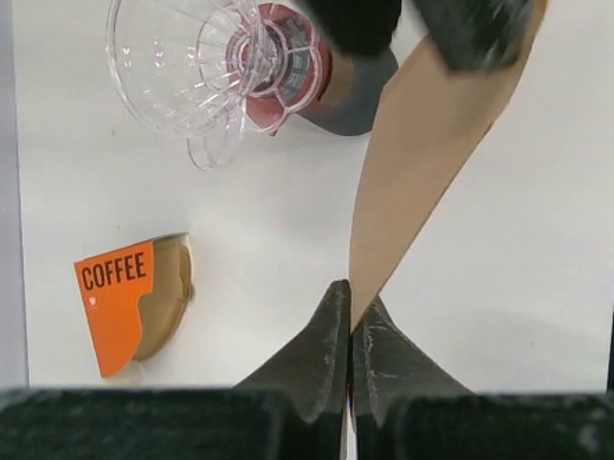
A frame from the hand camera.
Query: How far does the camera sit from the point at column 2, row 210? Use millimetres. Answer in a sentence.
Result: The estimated depth of the point at column 2, row 210 from the camera is 740 mm.
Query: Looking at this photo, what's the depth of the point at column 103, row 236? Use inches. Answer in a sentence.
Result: The distance from the camera to the point at column 103, row 236 is 26.1 in.
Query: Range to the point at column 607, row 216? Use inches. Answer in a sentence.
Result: Looking through the camera, the point at column 607, row 216 is about 14.9 in away.
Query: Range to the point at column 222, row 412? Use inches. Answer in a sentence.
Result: Seen from the camera, the point at column 222, row 412 lies at a depth of 1.3 in.
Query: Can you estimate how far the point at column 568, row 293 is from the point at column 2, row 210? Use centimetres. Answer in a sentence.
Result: The actual distance between the point at column 2, row 210 and the point at column 568, row 293 is close to 69.0 cm.
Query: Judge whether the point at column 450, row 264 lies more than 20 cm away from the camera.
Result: Yep.
